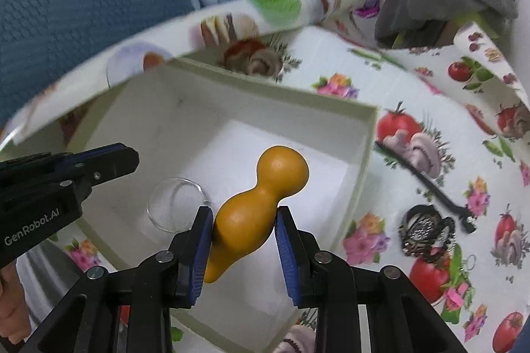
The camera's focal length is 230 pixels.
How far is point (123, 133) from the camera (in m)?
0.248
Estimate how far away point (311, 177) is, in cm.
23.0
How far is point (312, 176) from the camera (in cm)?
23.0
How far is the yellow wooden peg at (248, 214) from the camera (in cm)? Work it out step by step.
Real size ≈ 2.6 cm
Opposite edges: (227, 200), (271, 231)
Size in pixels = √((271 - 227)² + (231 - 200)²) = 54 px
Depth = focal length · real size / size in pixels = 230 · 2.6 / 54 = 11.1 cm
